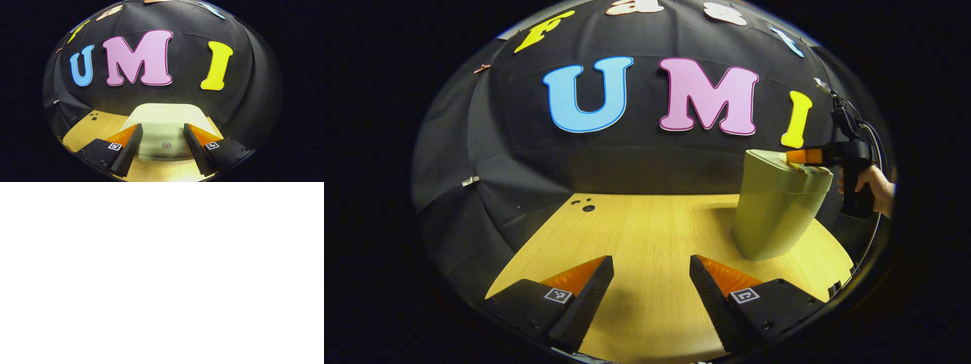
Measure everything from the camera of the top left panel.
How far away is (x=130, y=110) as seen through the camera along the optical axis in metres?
0.52

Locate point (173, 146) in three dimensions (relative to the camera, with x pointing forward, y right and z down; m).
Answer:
(0.114, 0.019, 0.106)

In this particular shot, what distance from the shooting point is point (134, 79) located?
14.53 inches

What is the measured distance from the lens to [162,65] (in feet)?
1.08

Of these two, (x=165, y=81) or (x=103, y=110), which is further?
(x=103, y=110)

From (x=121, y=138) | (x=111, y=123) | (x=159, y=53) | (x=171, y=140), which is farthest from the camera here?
(x=111, y=123)

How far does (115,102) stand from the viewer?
47.4cm

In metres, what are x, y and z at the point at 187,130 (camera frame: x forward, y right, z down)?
(0.124, 0.044, 0.073)

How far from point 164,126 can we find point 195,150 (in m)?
0.11

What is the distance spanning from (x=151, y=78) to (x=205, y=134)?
1.072 feet

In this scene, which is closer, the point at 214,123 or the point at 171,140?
the point at 171,140

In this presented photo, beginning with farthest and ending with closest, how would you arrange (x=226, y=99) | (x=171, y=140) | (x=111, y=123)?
(x=111, y=123) → (x=226, y=99) → (x=171, y=140)

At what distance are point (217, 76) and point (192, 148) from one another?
1.286ft

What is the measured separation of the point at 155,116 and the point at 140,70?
0.24m

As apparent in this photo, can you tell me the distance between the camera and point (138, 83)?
1.253ft

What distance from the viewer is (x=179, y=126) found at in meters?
0.17

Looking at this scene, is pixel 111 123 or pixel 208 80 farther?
pixel 111 123

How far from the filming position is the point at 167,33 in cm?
24.9

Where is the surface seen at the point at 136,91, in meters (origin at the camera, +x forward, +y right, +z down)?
(0.413, -0.139, -0.008)

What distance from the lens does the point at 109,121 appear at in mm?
523

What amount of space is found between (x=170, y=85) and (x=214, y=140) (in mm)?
332

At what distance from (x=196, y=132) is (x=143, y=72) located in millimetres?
329

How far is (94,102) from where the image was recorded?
506mm
